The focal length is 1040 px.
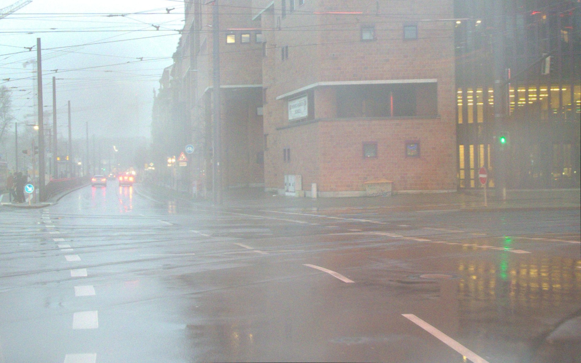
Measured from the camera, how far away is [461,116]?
58400 mm

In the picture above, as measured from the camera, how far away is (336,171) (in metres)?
59.1

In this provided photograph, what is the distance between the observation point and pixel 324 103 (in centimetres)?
6068

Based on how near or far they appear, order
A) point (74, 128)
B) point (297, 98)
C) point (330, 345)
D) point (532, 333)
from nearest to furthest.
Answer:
1. point (330, 345)
2. point (532, 333)
3. point (74, 128)
4. point (297, 98)

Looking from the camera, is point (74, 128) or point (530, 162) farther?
point (530, 162)

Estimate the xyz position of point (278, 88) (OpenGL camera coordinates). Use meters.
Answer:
(-0.75, 6.35, -74.20)

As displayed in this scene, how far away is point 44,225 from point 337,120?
18031mm

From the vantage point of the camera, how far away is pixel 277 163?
244 ft

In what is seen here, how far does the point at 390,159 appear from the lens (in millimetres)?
58774

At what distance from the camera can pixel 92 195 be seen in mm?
50454

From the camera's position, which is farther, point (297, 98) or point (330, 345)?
point (297, 98)

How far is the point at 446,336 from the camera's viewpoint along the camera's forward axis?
9519 millimetres

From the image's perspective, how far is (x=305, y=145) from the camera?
6503 cm

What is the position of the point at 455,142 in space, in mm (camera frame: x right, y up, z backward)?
(9390, 1956, -58436)

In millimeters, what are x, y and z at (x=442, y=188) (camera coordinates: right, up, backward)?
(8684, -626, -58503)

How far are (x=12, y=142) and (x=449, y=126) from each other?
23983 millimetres

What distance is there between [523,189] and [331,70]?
12.6 meters

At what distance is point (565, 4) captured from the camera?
55.9 meters

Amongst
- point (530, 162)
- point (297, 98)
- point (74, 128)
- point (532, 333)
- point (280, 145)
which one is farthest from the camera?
point (280, 145)

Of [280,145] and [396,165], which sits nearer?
[396,165]

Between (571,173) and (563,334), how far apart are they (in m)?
48.1

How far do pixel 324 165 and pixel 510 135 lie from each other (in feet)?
43.1

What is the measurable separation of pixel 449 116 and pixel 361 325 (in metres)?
12.7
